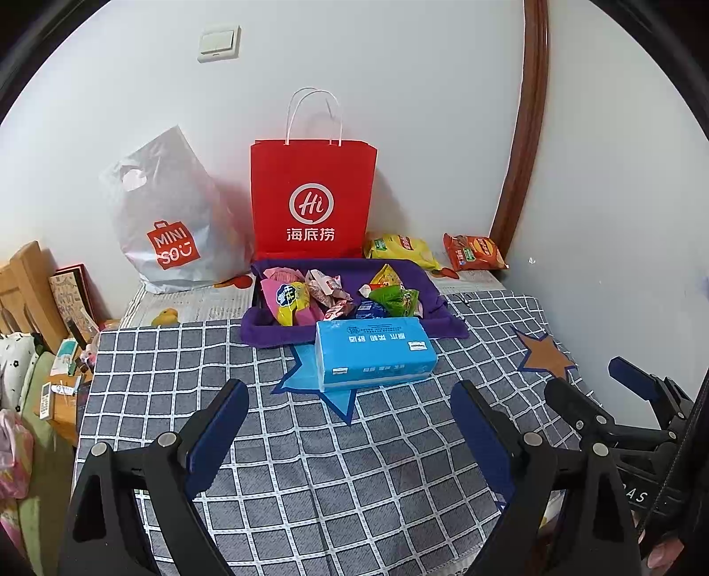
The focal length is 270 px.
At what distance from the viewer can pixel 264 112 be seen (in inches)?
17.44

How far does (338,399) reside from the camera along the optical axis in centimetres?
35.2

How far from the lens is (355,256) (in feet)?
1.89

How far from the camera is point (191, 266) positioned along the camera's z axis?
455 millimetres

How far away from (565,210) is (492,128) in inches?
11.65

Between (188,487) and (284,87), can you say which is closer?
(188,487)

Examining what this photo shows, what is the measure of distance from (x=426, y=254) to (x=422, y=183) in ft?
0.61

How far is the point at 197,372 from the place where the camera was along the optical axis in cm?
34.3

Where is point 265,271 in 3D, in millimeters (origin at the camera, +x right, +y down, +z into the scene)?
(-161, -69, 500)

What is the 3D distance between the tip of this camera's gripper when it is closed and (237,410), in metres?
0.06

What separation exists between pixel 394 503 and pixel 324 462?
3.68 inches

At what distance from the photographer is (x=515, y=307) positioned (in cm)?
56.8

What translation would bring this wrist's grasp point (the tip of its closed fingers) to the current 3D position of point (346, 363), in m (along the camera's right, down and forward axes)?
(-0.004, 0.033, 0.200)

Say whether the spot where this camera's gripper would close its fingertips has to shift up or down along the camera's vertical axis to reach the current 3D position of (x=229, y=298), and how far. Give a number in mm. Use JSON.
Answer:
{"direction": "up", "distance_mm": 53}

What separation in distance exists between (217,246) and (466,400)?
491 mm

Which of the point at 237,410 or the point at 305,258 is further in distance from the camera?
the point at 305,258

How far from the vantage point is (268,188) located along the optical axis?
1.479 feet

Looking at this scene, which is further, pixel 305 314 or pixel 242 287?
pixel 242 287

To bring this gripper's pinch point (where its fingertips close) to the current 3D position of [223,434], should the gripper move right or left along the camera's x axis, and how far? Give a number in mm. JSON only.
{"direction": "left", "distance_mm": 46}

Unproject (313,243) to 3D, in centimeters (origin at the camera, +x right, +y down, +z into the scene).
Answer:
(-7.3, -13.2, 54.3)

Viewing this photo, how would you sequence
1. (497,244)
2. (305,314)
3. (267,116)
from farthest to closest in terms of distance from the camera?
(497,244), (267,116), (305,314)

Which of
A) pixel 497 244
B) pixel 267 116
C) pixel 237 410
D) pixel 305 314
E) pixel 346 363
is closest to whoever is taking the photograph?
pixel 237 410

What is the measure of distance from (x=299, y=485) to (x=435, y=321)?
1.064ft

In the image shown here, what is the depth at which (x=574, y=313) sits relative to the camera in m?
0.52

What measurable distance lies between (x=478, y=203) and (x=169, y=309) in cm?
82.8

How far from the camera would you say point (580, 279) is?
490mm

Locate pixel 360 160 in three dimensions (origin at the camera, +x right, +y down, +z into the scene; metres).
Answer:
(0.020, -0.268, 0.445)
